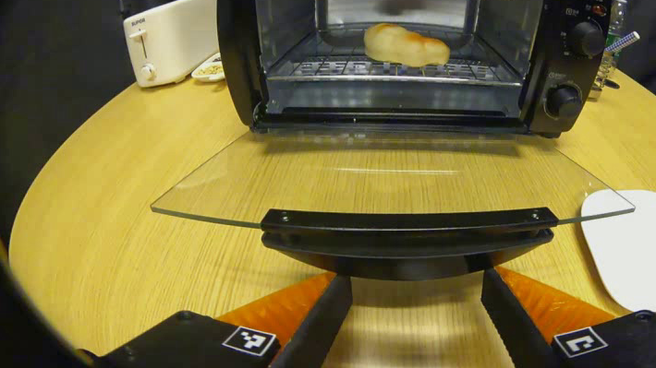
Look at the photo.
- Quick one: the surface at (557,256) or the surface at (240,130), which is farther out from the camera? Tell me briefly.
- The surface at (240,130) is farther.
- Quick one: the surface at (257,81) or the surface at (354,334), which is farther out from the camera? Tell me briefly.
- The surface at (257,81) is farther.
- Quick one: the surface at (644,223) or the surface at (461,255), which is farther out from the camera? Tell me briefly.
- The surface at (644,223) is farther.
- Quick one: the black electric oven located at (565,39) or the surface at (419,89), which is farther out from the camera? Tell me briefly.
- The surface at (419,89) is farther.
